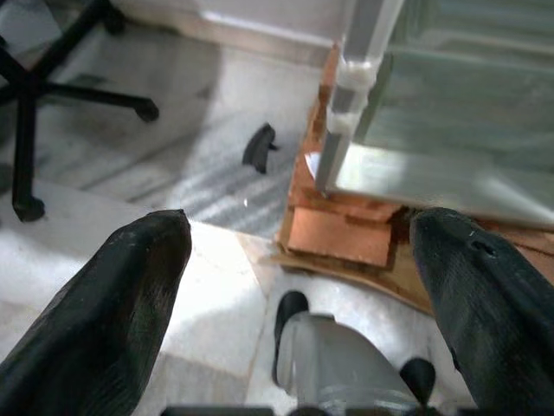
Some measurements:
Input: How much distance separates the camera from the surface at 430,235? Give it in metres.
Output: About 0.087 meters
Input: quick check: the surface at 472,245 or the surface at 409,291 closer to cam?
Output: The surface at 472,245
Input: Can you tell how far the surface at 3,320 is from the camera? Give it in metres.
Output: About 0.726 meters
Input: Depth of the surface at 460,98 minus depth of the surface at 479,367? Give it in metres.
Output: About 0.356 meters
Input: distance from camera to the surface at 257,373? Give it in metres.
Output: About 0.681 meters
